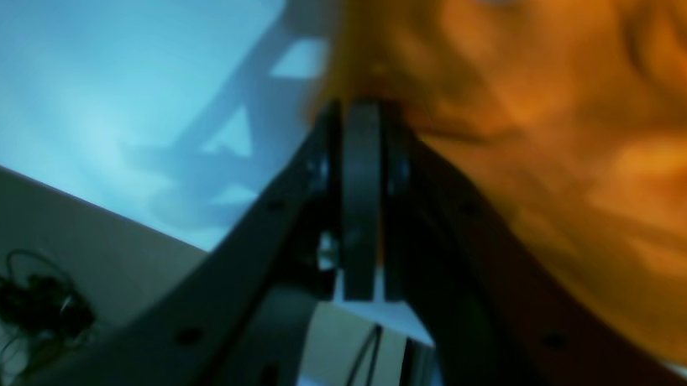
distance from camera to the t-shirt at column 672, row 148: 0.115 meters
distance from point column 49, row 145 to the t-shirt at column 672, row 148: 0.214 meters
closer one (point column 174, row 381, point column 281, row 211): point column 174, row 381
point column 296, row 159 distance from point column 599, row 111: 0.080 meters
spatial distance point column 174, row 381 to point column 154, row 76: 0.122 meters
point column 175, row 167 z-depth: 0.175 meters
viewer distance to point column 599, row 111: 0.116 meters
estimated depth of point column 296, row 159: 0.097 meters
